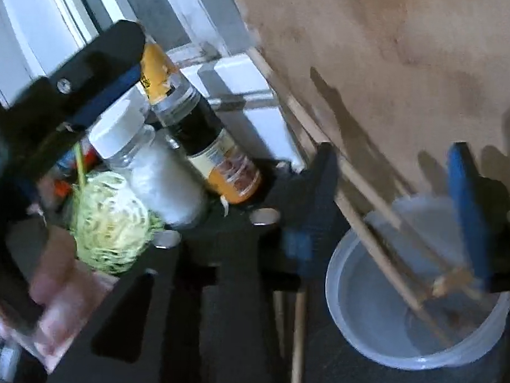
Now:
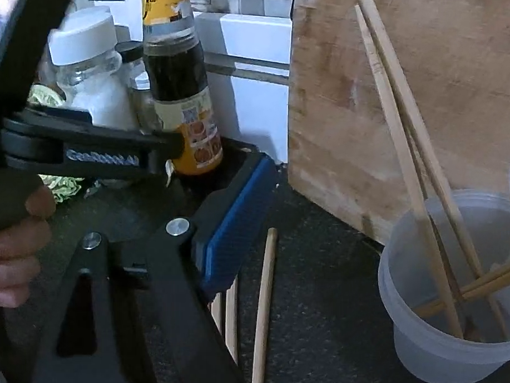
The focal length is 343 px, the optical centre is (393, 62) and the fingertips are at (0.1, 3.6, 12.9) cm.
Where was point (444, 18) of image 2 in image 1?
[342, 38]
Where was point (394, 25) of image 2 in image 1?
[313, 50]
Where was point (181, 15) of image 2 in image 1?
[174, 87]
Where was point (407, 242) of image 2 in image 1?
[359, 258]
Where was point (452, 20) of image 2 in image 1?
[348, 38]
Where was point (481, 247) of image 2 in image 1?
[444, 244]
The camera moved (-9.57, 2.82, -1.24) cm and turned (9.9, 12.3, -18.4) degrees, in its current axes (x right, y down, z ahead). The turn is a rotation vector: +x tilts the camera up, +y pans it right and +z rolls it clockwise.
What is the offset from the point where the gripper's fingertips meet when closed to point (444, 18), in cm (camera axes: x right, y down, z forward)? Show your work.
In image 1: (342, 38)
Lens distortion: small
Without the rotation = (342, 38) rotated by (-9.9, -12.3, 18.4) degrees = (266, 69)
Shift in x = 266 − 444 = -178 px
Pixels from centre = 266 − 393 = -127 px
Depth = (focal length × move right − pixels from centre × move ahead) ÷ shift = (343 × (-9.57) − (-127) × (-1.24)) ÷ (-178) = (-3282.51 − 157.48) ÷ (-178) = -3439.99 ÷ (-178) = 19.3 cm
Right of the camera = (x − centre x) × depth ÷ focal length = (444 − 393) × 19.3 ÷ 343 = 2.9 cm
Down from the camera = (y − centre y) × depth ÷ focal length = (18 − 62) × 19.3 ÷ 343 = -2.5 cm
From the fingertips = (right, down, depth) − fingertips = (2.9, -2.5, 19.3) − (0.1, 3.6, 12.9) = (2.8, -6.1, 6.4) cm
Would the fingertips close on that exact spot? no
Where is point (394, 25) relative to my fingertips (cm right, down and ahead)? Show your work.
In image 1: (313, 50)
Lens distortion: small
Without the rotation = (313, 50) rotated by (-9.9, -12.3, 18.4) degrees = (230, 71)
Shift in x = 230 − 394 = -164 px
Pixels from centre = 230 − 393 = -163 px
Depth = (focal length × move right − pixels from centre × move ahead) ÷ shift = (343 × (-9.57) − (-163) × (-1.24)) ÷ (-164) = (-3282.51 − 202.12) ÷ (-164) = -3484.63 ÷ (-164) = 21.2 cm
Right of the camera = (x − centre x) × depth ÷ focal length = (394 − 393) × 21.2 ÷ 343 = 0.1 cm
Down from the camera = (y − centre y) × depth ÷ focal length = (25 − 62) × 21.2 ÷ 343 = -2.3 cm
From the fingertips = (right, down, depth) − fingertips = (0.1, -2.3, 21.2) − (0.1, 3.6, 12.9) = (0.0, -5.9, 8.3) cm
Would the fingertips close on that exact spot? no
